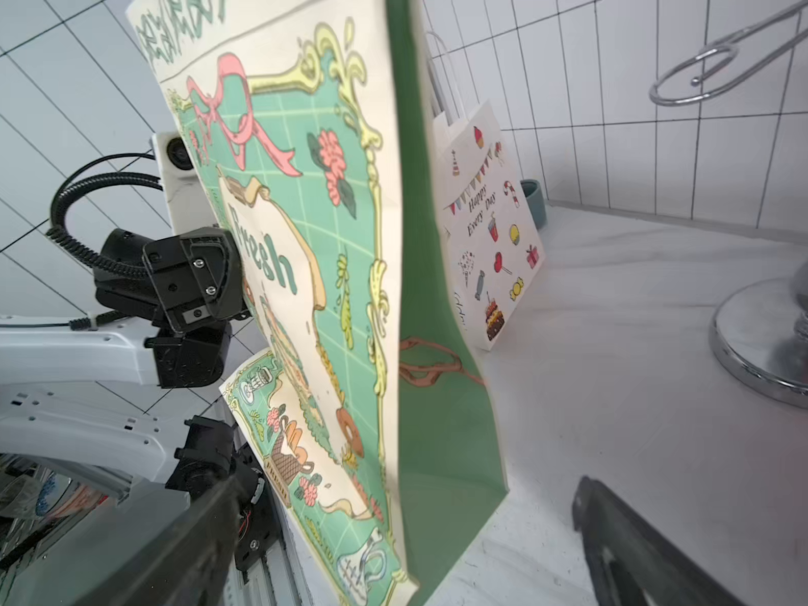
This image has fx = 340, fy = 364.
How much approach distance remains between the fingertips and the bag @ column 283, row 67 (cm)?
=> 2.8cm
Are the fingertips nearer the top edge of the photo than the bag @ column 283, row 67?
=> no
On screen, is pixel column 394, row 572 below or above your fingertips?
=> below
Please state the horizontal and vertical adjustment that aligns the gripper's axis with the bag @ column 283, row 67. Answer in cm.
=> left: 2.8cm; up: 9.8cm
